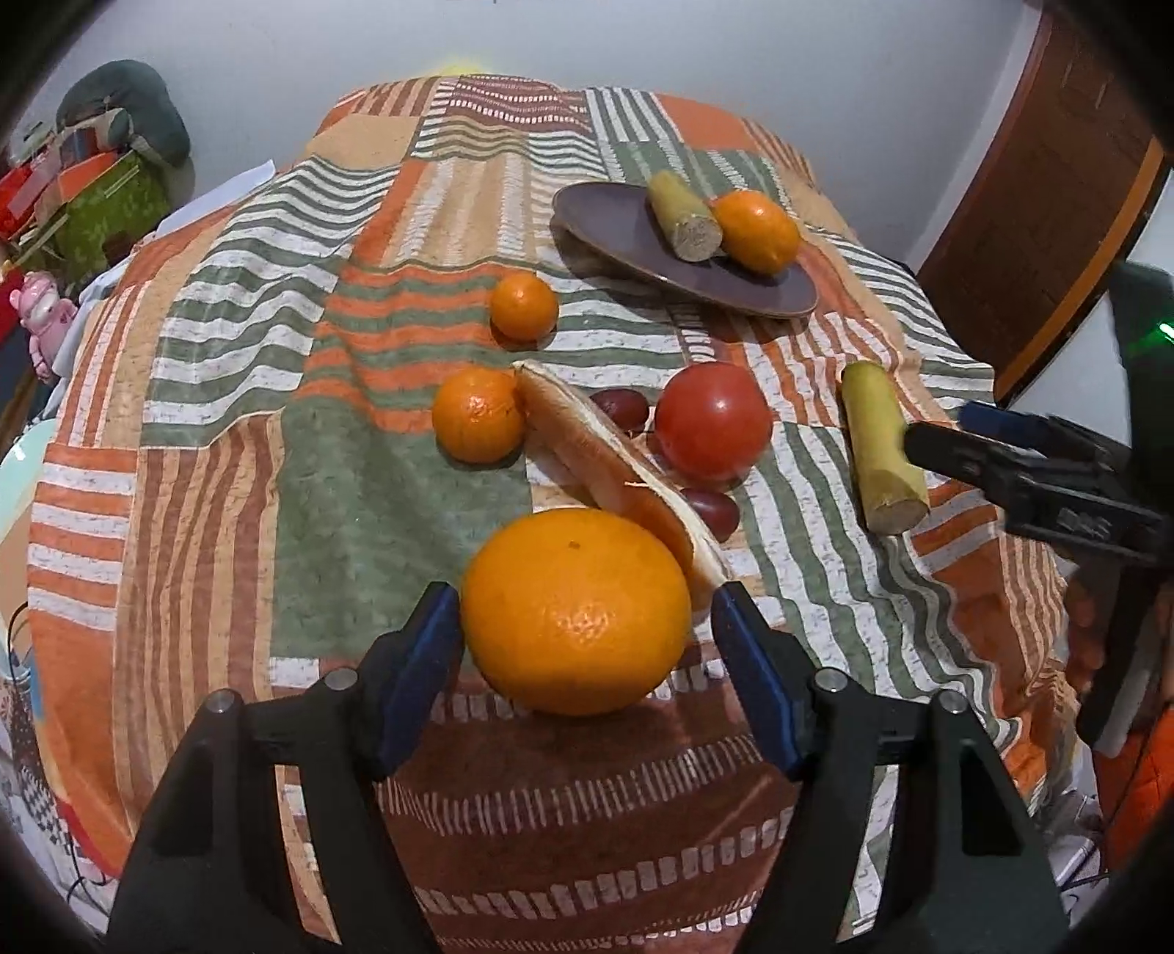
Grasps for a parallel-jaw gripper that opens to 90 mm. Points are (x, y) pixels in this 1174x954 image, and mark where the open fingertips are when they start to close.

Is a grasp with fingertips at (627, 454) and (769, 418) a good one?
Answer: Yes

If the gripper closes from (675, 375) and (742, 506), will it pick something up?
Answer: Yes

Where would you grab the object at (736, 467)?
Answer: [[636, 389], [774, 481]]

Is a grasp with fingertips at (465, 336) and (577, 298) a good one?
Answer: Yes

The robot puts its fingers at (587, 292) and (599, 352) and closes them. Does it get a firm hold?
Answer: No

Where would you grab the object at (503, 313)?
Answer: [[462, 318], [585, 313]]

